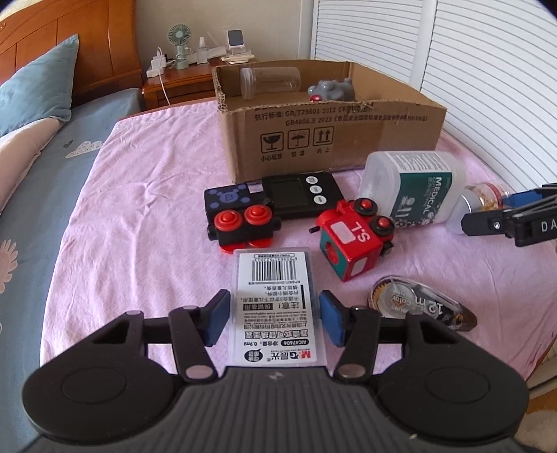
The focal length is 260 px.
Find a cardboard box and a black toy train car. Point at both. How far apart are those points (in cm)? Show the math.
Cardboard box: pixel (327, 139), depth: about 22.6 cm
Black toy train car: pixel (240, 220), depth: about 17.6 cm
Difference in the image plane: about 10.6 cm
Depth difference = 22.6 - 17.6 = 5.0 cm
Total distance = sqrt(difference in the image plane^2 + depth difference^2) = sqrt(10.6^2 + 5.0^2) = 11.7 cm
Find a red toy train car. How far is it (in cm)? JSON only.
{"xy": [352, 237], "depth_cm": 16.6}
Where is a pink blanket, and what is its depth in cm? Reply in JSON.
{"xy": [146, 216], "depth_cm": 21.6}
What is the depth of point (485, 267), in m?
0.179
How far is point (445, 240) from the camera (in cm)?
20.0
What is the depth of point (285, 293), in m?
0.157
